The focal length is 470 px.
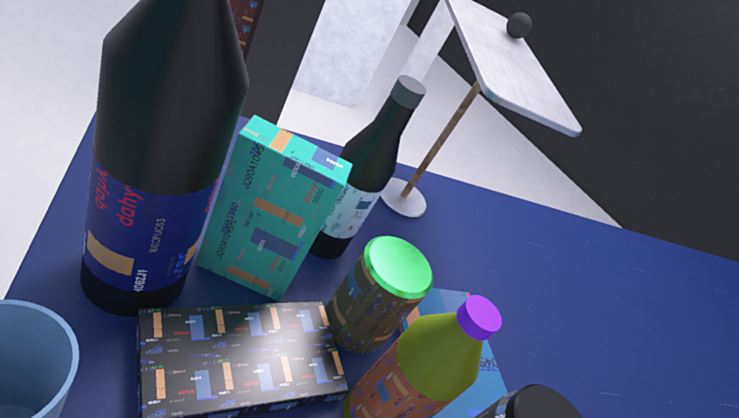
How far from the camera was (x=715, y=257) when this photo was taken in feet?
3.662

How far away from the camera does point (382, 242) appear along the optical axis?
0.457 meters

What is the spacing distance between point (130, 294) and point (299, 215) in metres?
0.153

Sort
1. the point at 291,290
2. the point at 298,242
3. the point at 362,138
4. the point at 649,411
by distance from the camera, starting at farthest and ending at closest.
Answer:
the point at 649,411 → the point at 291,290 → the point at 362,138 → the point at 298,242

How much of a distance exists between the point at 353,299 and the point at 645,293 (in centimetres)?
64.9

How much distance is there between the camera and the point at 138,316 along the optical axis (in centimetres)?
39.5

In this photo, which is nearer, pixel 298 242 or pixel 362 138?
pixel 298 242

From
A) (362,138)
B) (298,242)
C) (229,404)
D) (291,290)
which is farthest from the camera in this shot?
(291,290)

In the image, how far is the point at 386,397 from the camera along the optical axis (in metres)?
0.382

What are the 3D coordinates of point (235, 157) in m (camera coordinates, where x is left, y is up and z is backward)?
(0.110, 0.043, -0.390)

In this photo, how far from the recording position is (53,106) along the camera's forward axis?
5.768ft

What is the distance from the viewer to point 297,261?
1.481ft

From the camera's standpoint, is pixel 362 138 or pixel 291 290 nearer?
pixel 362 138

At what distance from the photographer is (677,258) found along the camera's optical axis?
3.338ft

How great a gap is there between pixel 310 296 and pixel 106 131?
0.281 m

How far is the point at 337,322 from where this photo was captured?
474 millimetres

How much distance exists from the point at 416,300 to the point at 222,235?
19.2 centimetres

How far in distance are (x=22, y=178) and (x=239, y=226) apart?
4.735 feet

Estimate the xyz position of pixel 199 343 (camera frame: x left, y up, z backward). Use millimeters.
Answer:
(145, -114, -401)

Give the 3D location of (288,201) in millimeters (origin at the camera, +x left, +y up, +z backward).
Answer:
(71, 6, -409)

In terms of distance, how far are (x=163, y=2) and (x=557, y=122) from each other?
356 millimetres

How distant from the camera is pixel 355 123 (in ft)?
8.684
